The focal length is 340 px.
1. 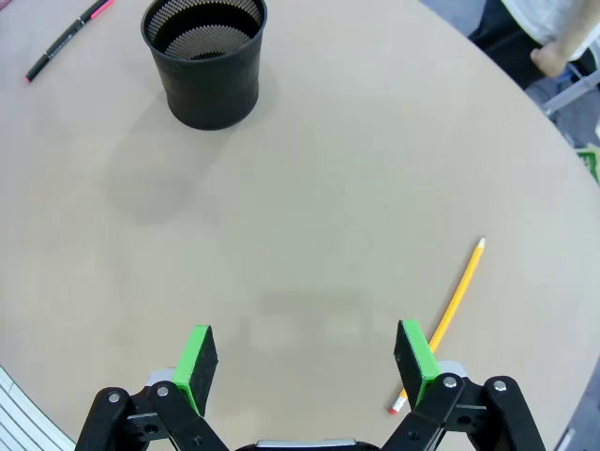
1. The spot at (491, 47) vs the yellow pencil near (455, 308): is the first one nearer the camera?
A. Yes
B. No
B.
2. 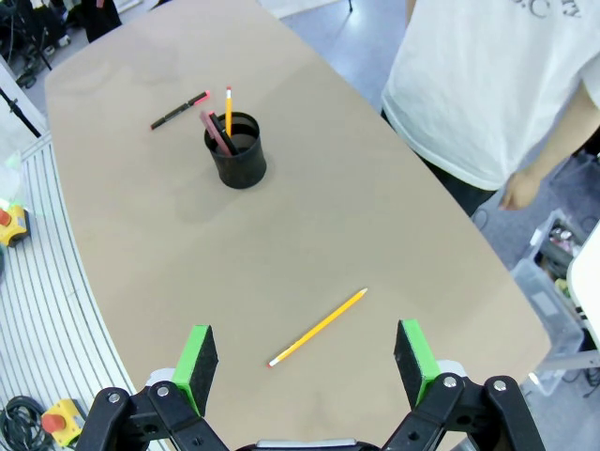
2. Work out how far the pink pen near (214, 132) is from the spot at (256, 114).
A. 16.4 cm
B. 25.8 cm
A.
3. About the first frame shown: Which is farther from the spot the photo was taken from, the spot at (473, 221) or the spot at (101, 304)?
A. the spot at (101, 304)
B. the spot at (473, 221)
B.
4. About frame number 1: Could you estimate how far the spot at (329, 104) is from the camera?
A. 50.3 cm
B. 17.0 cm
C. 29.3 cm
C.
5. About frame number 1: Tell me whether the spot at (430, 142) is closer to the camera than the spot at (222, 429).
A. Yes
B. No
B.
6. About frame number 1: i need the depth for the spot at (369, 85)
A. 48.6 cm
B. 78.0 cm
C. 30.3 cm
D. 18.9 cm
C.
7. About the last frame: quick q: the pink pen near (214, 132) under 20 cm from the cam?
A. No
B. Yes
A.
